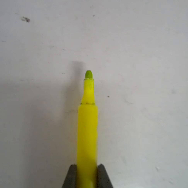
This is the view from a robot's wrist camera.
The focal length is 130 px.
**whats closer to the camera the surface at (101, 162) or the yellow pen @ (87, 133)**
It's the yellow pen @ (87, 133).

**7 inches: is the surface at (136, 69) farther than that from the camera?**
no

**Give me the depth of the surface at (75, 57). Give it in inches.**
Approximately 4.5 inches.

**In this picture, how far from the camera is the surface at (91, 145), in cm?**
Around 8.6 centimeters.

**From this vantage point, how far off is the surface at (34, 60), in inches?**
4.2 inches or so.

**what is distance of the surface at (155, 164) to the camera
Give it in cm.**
12.1 centimeters, roughly.

